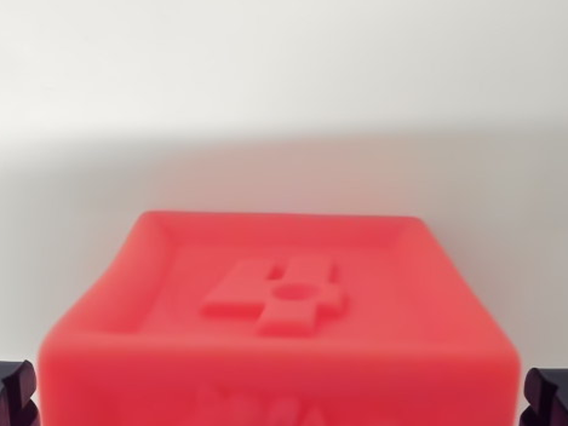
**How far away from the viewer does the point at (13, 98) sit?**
111 millimeters

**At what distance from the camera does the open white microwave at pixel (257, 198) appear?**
I can't find the open white microwave in this picture.

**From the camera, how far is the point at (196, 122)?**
112 millimeters

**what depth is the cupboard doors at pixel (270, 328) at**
The camera can't see the cupboard doors from here.

